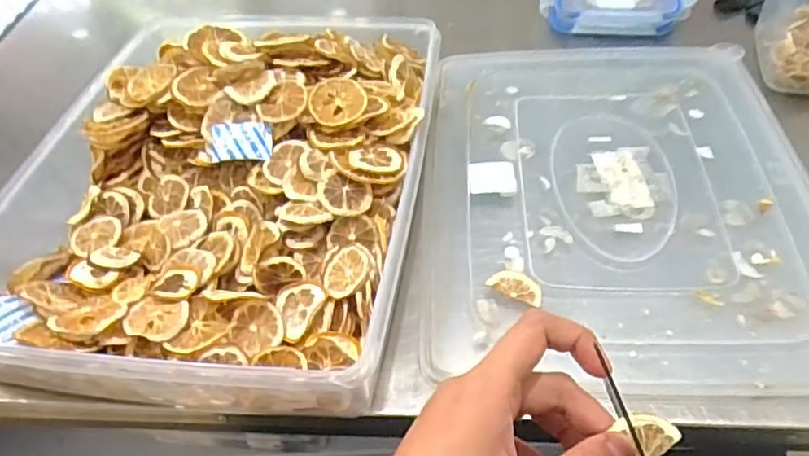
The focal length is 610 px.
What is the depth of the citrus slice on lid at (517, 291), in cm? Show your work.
Edges: (485, 281), (542, 302)
True size ≈ 4.1 cm
Size in the image = √((542 - 485)² + (302 - 281)²) = 61 px
Depth = focal length × true size / size in the image = 610 × 4.1 / 61 = 41.0 cm
